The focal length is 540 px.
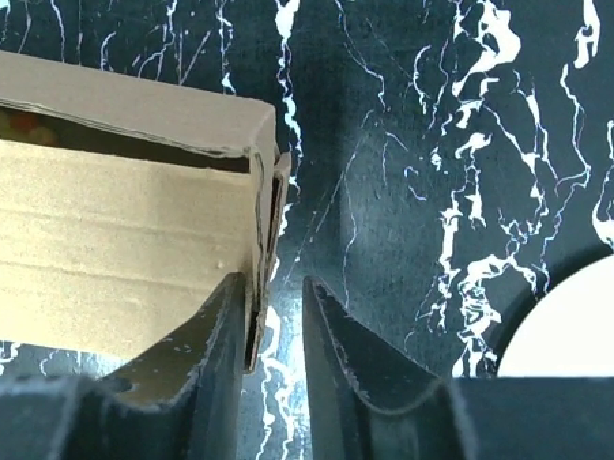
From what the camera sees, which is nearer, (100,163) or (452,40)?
(100,163)

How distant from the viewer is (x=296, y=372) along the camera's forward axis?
34.6 centimetres

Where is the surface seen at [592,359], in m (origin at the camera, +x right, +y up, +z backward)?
(0.177, -0.080, -0.339)

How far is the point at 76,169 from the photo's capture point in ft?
0.47

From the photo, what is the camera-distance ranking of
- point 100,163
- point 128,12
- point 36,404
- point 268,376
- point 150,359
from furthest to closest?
1. point 268,376
2. point 128,12
3. point 100,163
4. point 150,359
5. point 36,404

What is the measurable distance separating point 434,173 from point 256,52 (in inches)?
5.15

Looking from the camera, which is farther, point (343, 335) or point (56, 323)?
point (56, 323)

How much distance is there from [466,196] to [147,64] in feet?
0.69

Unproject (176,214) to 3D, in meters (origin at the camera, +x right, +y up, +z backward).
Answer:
(-0.037, 0.004, -0.148)

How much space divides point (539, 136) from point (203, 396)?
12.24 inches

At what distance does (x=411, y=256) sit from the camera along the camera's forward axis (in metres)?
0.34

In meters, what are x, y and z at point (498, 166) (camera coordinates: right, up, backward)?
(0.117, 0.039, -0.330)

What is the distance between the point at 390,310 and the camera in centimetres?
34.1

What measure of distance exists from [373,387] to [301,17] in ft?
0.93

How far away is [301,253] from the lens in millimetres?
335

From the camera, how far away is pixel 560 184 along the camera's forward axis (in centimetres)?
33.2

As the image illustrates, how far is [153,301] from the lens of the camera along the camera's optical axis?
15.3 centimetres

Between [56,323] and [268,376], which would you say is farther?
[268,376]

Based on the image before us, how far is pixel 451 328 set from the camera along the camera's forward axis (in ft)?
1.13

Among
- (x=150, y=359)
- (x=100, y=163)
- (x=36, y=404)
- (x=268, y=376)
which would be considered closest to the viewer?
(x=36, y=404)

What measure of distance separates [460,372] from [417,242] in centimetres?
8.9

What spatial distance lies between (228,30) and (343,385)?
0.929 feet

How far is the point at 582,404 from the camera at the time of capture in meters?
0.04
